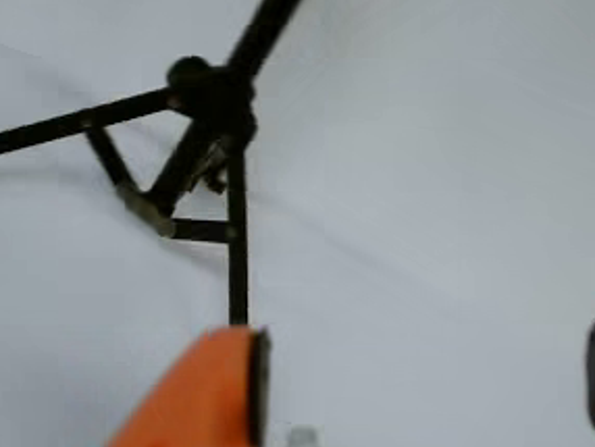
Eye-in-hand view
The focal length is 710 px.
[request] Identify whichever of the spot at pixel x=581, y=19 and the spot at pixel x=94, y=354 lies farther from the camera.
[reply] spot at pixel x=581, y=19
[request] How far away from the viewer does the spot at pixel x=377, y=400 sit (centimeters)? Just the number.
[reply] 37.5
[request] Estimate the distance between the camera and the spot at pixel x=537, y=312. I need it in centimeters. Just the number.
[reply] 47.2
